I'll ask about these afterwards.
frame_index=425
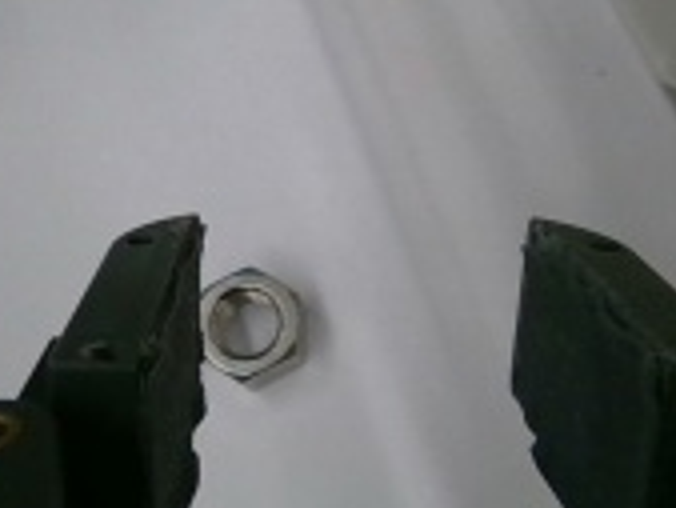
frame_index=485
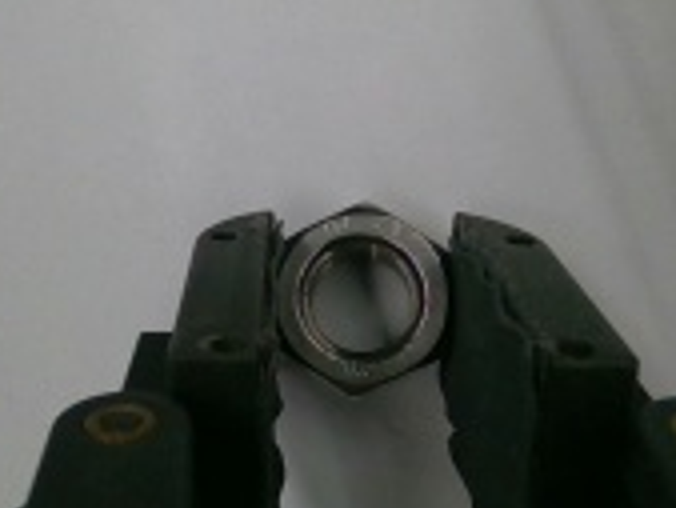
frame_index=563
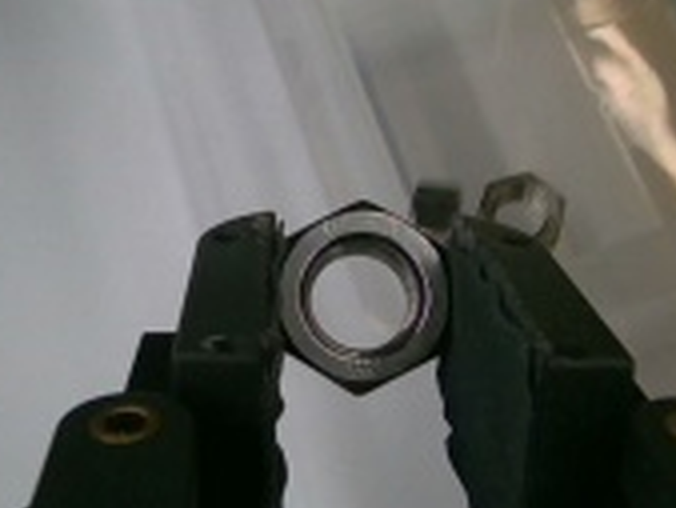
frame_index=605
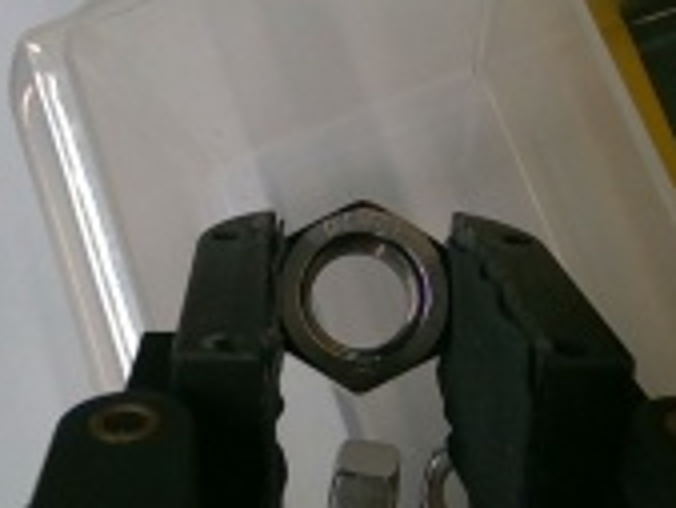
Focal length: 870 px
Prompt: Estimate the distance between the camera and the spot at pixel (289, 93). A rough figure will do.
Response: 18 cm

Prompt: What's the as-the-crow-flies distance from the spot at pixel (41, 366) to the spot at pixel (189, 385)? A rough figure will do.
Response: 16 cm

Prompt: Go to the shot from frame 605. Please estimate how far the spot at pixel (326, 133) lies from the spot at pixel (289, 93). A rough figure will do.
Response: 5 cm

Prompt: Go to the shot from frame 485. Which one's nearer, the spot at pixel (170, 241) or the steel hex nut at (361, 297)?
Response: The steel hex nut at (361, 297)

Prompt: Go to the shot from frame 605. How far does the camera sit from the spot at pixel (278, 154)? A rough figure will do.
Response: 22 cm

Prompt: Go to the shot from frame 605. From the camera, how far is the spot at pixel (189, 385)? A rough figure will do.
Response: 7 cm

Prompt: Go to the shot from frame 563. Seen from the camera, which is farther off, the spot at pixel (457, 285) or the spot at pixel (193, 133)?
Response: The spot at pixel (193, 133)

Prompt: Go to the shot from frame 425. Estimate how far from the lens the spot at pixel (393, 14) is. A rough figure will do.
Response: 20 cm

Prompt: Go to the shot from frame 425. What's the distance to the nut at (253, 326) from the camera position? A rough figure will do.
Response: 18 cm

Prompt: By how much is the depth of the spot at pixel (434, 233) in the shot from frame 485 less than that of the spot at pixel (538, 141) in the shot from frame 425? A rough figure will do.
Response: 8 cm

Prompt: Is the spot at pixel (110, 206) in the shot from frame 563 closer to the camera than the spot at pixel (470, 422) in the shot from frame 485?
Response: No

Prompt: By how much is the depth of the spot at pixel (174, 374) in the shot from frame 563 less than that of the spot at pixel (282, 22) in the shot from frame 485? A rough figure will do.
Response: 5 cm

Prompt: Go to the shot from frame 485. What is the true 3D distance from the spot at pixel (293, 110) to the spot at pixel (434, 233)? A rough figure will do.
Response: 3 cm

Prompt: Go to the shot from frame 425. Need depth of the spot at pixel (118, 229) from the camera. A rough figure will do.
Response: 19 cm

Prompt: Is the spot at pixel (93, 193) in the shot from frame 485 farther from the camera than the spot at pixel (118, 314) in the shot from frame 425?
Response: Yes

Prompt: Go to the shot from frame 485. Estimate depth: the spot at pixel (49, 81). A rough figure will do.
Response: 12 cm

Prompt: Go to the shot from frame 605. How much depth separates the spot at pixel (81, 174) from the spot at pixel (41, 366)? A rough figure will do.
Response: 10 cm

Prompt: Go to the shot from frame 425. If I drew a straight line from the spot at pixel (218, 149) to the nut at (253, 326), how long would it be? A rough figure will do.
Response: 4 cm

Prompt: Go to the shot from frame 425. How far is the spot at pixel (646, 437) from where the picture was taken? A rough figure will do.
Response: 7 cm

